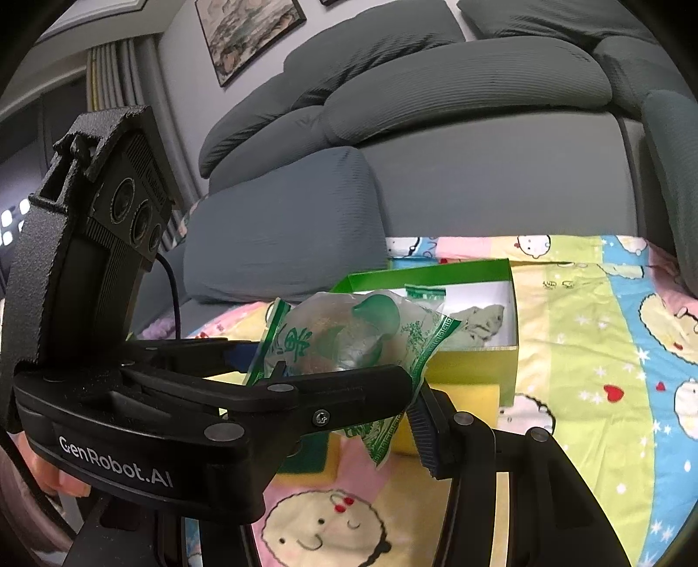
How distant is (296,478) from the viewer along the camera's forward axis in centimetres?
19.5

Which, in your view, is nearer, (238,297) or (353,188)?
(353,188)

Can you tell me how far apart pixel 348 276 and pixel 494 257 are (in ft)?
0.959

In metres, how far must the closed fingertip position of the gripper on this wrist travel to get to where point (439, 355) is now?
0.113

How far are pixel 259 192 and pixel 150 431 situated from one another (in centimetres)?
67.3

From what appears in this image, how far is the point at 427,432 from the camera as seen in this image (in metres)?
0.075

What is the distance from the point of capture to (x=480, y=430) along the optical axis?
0.218ft

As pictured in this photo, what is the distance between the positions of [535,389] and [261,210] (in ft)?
2.040

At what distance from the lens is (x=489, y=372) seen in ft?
0.641

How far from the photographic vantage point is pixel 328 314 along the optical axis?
0.113 m

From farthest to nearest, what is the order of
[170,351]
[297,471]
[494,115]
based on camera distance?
1. [494,115]
2. [297,471]
3. [170,351]

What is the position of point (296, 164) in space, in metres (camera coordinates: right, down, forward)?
(-0.122, -0.320, 0.582)

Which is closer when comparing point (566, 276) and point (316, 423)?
point (316, 423)

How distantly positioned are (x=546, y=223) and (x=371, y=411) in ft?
1.785

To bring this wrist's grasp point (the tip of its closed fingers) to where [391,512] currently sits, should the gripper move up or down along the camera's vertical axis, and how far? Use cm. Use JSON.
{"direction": "down", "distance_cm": 13.1}

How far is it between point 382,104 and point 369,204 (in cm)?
24.6

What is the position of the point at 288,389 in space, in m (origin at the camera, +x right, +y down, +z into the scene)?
(-0.014, 0.022, 0.062)

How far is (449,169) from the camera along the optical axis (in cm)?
50.3

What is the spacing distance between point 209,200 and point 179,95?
1.191 metres

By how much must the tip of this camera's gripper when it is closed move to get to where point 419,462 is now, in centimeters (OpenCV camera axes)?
(6.1, 10.5, 6.4)

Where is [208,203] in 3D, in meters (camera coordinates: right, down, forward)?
(-0.454, -0.308, 0.761)

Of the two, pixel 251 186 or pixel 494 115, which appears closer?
pixel 494 115

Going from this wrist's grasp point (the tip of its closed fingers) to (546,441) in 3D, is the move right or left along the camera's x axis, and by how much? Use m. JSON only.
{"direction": "right", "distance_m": 0.059}

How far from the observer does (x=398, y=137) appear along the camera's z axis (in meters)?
0.546

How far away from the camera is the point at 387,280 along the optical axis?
0.432 metres

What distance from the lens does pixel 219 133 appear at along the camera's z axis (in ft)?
2.694

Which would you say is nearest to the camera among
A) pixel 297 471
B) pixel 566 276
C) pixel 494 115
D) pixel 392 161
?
pixel 297 471
